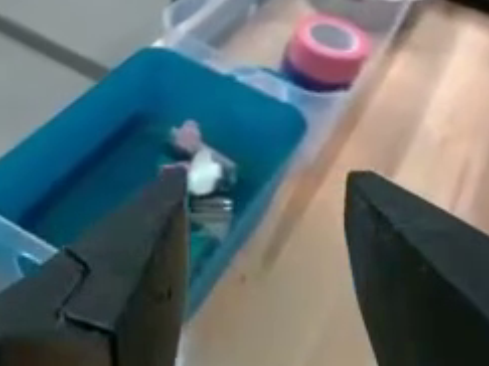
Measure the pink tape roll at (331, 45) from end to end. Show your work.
Real size ≈ 5.9 cm
Endpoints: (294, 32), (360, 66)
Size in pixels = √((360 − 294)² + (66 − 32)²) = 74 px
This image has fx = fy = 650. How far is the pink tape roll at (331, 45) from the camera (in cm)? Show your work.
Distance = focal length × real size ÷ size in pixels = 650 × 5.9 ÷ 74 = 51.8 cm
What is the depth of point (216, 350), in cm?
36.7
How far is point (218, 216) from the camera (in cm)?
40.1
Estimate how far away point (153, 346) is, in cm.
7.7
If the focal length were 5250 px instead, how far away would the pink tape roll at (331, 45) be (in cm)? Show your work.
Distance = focal length × real size ÷ size in pixels = 5250 × 5.9 ÷ 74 = 418.6 cm
